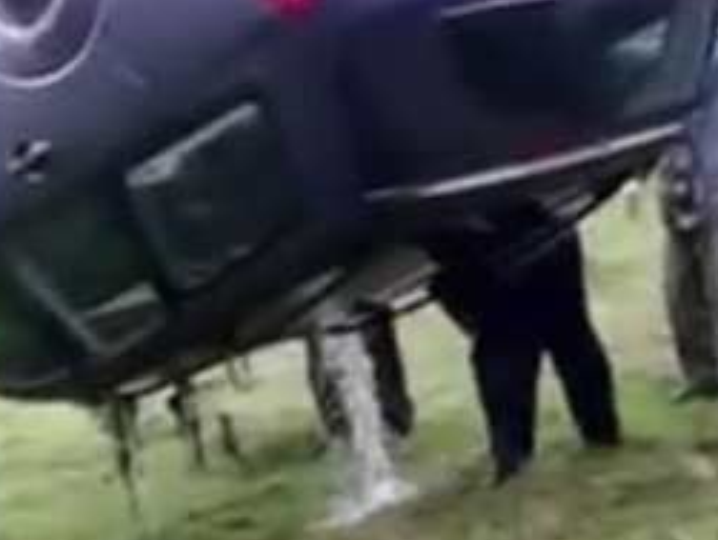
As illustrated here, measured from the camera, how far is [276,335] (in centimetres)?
656

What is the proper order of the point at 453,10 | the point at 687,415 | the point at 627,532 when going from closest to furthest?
the point at 453,10 → the point at 627,532 → the point at 687,415

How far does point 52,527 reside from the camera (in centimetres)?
785

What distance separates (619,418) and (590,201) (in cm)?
143

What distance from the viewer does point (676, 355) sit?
8663 mm

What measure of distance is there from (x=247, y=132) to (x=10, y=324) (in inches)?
43.6

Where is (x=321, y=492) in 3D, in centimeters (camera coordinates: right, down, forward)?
(-10, 62, 765)

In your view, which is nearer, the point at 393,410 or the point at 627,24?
the point at 627,24

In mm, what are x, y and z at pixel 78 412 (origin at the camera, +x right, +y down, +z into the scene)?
(-969, 495, 9621)

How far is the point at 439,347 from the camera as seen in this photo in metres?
10.1

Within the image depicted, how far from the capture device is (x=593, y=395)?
7.41 m

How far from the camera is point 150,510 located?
308 inches

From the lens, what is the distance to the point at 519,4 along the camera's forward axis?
17.7 ft

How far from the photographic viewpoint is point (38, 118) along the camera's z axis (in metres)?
5.70

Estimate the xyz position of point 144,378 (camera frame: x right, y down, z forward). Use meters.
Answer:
(-0.51, 0.26, 6.61)

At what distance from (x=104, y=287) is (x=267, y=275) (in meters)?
0.43

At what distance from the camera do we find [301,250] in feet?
18.7

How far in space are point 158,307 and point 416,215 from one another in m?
0.75

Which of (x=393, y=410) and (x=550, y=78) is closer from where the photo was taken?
(x=550, y=78)

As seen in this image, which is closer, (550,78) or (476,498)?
(550,78)

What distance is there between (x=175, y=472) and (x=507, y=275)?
5.68ft

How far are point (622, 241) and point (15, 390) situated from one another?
5.71 meters

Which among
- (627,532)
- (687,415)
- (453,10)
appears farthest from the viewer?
(687,415)
